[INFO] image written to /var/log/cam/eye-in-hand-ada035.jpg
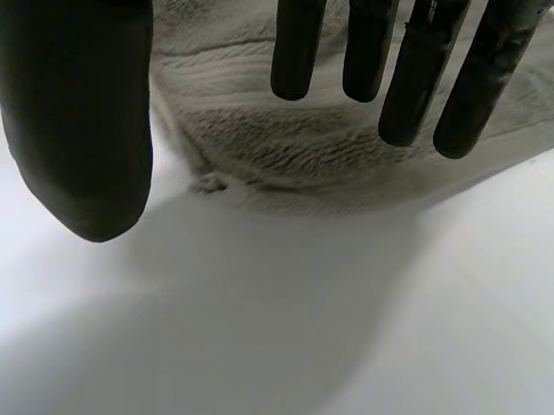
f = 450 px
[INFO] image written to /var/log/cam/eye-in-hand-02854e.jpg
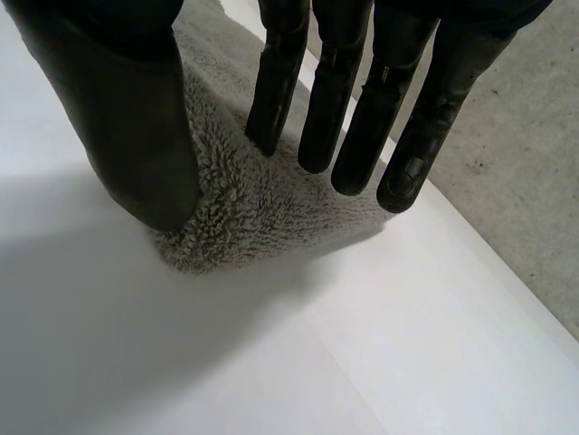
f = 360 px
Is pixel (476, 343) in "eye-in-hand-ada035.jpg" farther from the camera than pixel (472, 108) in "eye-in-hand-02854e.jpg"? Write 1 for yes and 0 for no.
0
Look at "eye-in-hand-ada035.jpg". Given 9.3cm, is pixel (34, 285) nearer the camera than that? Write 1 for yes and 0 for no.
0
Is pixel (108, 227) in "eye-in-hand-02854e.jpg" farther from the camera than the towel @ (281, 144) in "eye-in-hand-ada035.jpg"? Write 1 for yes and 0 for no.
0
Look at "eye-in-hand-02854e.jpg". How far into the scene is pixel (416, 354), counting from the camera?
19.6cm.
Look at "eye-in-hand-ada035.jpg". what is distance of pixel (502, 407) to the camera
13.5cm.
